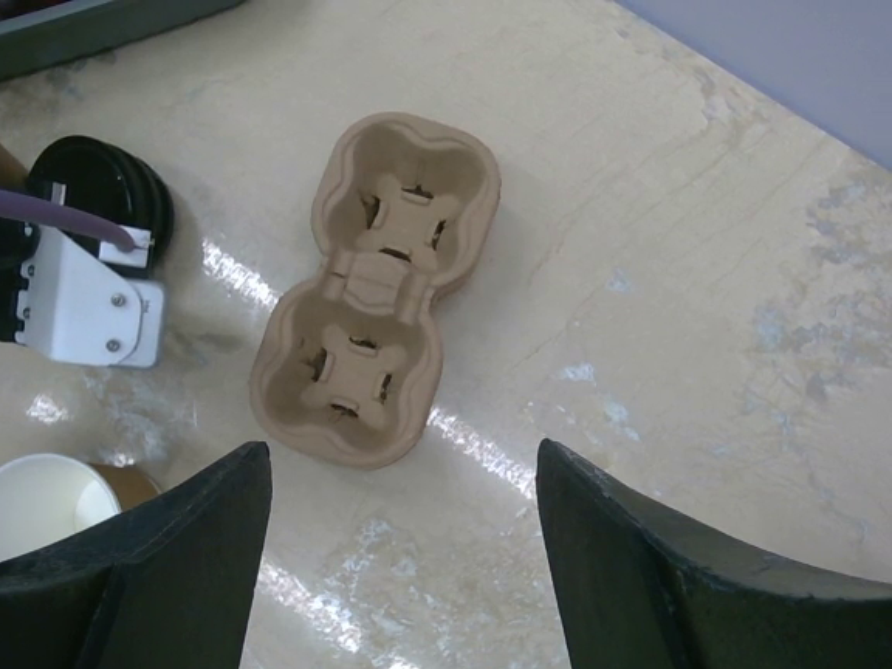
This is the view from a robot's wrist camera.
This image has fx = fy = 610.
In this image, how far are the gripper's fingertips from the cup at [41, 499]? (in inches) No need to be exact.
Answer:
13 in in a straight line.
